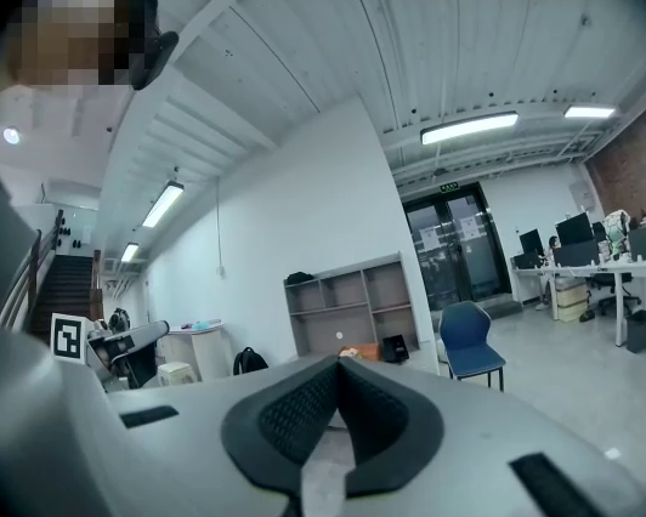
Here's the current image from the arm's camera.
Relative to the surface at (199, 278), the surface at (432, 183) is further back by 0.71 m.
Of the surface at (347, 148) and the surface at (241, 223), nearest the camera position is the surface at (347, 148).
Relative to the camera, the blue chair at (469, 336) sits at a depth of 1.18 m.
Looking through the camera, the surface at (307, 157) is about 1.52 m away.
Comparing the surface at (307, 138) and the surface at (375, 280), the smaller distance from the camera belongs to the surface at (375, 280).
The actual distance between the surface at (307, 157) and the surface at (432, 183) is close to 2.59 m.
